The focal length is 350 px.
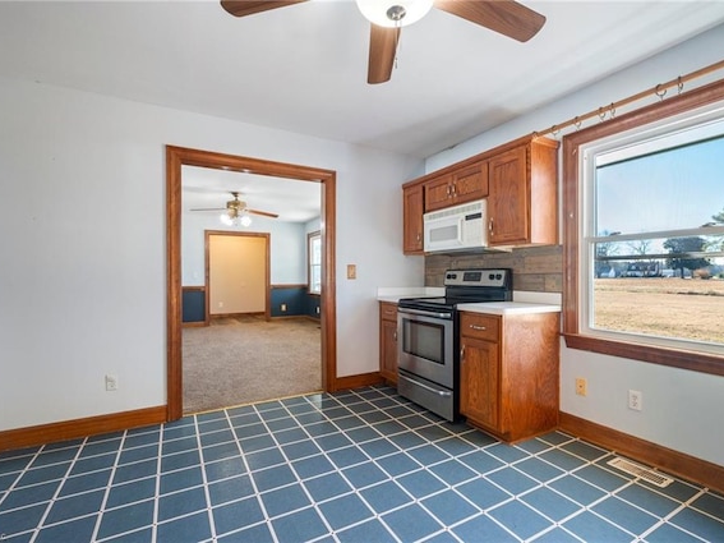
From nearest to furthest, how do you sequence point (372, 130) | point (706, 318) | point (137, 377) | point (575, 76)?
point (706, 318), point (575, 76), point (137, 377), point (372, 130)

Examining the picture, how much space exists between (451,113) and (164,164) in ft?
7.65

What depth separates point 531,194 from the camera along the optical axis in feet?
8.07

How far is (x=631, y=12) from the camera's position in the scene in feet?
5.71

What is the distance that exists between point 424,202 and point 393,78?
1.38m

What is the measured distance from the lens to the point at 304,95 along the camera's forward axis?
2.60m

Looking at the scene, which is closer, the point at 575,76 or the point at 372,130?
the point at 575,76

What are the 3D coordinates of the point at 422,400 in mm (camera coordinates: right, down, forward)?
(501, 1067, 2905)

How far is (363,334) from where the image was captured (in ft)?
11.9

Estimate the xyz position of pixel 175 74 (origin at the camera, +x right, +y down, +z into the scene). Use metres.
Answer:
(-1.22, -1.29, 2.35)

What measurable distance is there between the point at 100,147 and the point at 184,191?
3053 millimetres

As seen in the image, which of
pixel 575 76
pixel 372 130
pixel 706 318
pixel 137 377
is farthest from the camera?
pixel 372 130

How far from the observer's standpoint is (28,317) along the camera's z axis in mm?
2432

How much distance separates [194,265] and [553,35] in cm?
749

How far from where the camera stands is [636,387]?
212 cm

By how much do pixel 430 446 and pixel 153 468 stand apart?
168 cm

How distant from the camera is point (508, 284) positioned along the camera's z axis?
2.91 meters

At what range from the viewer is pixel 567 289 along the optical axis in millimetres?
2478

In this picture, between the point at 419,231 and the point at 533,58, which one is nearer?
the point at 533,58

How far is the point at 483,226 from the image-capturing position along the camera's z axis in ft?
9.20

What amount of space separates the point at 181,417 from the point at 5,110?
2.44 m

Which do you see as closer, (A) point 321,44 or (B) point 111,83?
(A) point 321,44

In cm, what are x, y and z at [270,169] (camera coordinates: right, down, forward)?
(-83, -92, 322)
